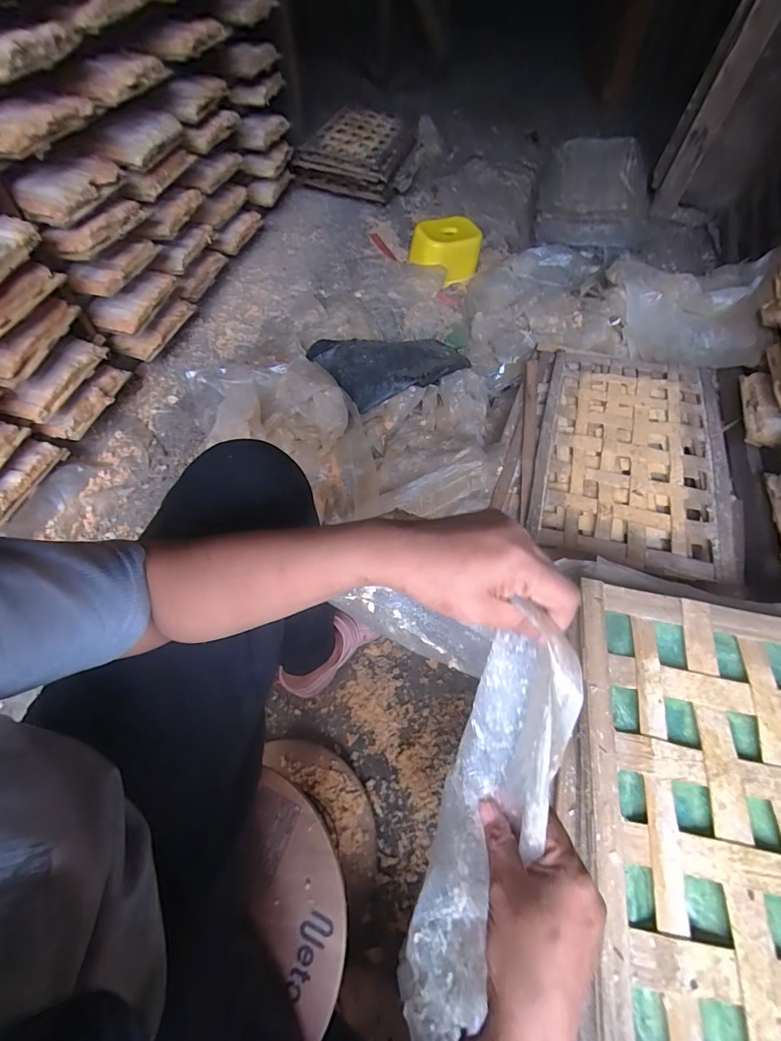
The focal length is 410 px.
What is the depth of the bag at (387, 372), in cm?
104.5
